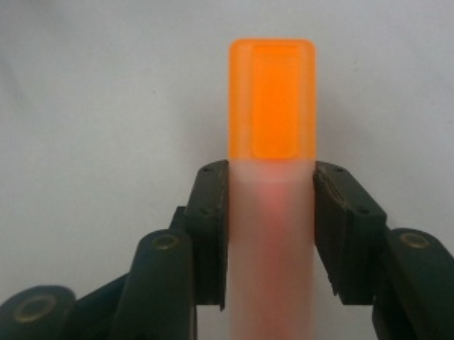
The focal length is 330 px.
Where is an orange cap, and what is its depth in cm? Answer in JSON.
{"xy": [271, 102], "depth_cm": 8.4}
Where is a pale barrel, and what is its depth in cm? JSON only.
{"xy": [271, 245], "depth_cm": 8.6}
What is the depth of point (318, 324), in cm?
12.6
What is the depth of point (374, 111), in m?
0.141
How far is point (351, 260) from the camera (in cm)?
7.4
